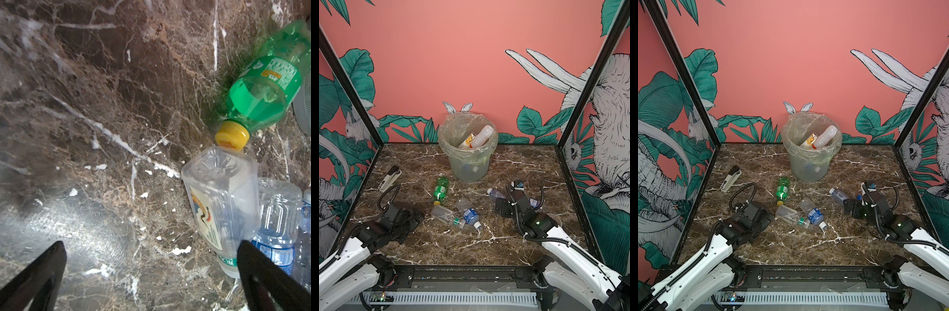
Q: fingertips—the green bottle at (263, 91) distance?
1: 0.17 m
2: 0.29 m
A: 1
